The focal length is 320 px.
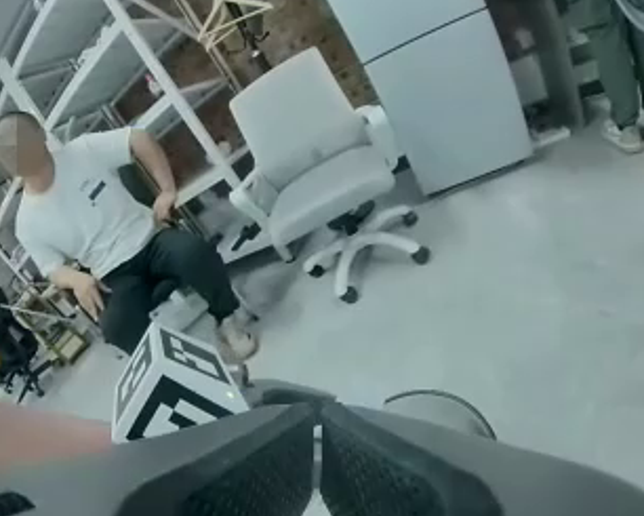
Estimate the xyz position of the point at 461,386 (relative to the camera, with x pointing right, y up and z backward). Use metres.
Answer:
(0.330, -0.304, -0.694)

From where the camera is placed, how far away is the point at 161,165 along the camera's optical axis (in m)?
1.059

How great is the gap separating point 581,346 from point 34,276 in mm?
4027

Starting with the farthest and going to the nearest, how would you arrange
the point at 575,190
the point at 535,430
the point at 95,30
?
the point at 95,30
the point at 575,190
the point at 535,430

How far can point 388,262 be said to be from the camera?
1.229m

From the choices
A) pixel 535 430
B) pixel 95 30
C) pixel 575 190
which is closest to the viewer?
pixel 535 430

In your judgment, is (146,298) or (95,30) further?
(95,30)

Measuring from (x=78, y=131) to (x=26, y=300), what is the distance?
6.540ft

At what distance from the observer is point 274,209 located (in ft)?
3.800

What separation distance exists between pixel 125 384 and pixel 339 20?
1.281 m

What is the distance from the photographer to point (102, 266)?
3.402 ft

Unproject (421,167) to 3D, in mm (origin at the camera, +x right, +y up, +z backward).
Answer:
(426, 383, -1291)

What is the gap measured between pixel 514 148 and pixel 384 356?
0.991 metres

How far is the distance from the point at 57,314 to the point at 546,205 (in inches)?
154.81

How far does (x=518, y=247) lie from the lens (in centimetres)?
91.9

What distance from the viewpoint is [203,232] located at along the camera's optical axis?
91.21 inches

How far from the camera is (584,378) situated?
541 millimetres

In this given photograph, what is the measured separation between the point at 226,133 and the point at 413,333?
171.4 centimetres

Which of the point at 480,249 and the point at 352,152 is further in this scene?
the point at 352,152

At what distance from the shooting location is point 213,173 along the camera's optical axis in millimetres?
1441

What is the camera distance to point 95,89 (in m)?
1.490

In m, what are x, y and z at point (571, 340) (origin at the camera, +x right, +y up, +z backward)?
(0.571, -0.192, -0.617)

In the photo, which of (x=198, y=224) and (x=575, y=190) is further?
(x=198, y=224)
